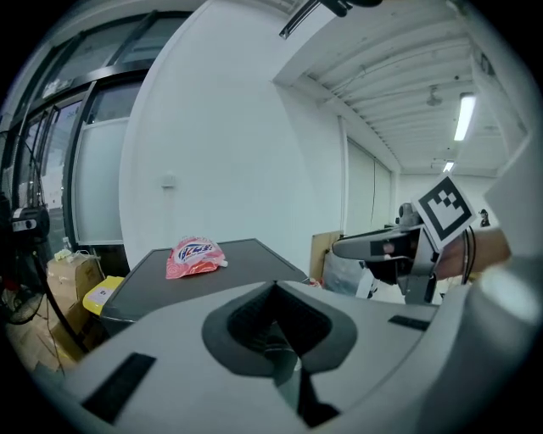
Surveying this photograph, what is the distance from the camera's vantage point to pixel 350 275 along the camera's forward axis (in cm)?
120.3

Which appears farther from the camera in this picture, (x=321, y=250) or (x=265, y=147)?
(x=321, y=250)

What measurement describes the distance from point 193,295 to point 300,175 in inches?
49.36

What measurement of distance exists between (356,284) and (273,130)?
1760 millimetres

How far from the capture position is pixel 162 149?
2.170ft

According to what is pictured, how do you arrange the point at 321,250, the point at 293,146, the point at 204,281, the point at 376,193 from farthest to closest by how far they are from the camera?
the point at 376,193, the point at 321,250, the point at 293,146, the point at 204,281

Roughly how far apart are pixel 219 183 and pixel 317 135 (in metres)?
1.25

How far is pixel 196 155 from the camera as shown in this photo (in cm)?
78.2

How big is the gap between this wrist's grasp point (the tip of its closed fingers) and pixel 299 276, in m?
0.30

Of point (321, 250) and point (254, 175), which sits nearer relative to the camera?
point (254, 175)

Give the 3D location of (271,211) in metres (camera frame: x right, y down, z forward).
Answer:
(-0.001, -0.059, 1.120)

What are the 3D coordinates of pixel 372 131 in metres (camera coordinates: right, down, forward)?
(1.969, -1.693, 1.826)

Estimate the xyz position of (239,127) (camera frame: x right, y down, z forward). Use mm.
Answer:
(-253, -732, 889)

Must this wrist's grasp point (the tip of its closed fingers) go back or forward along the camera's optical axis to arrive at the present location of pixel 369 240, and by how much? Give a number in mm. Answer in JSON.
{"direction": "forward", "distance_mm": 30}

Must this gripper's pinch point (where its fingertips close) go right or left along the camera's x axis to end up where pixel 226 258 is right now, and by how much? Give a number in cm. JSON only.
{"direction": "left", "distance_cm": 19.4}

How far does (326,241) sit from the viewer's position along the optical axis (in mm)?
1525

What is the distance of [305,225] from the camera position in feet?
4.40

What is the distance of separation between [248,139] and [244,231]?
2.501 ft

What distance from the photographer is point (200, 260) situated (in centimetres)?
40.7

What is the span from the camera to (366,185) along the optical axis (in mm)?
2379

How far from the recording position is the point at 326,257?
59.64 inches

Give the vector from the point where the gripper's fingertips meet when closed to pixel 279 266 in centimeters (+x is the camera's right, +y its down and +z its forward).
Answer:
(2.3, 12.3, 33.7)

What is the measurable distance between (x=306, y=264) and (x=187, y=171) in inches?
58.46

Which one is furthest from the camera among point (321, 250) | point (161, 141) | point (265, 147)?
point (321, 250)

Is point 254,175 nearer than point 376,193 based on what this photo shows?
Yes

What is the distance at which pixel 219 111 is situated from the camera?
79.0 cm

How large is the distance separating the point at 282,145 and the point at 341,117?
51.18 inches
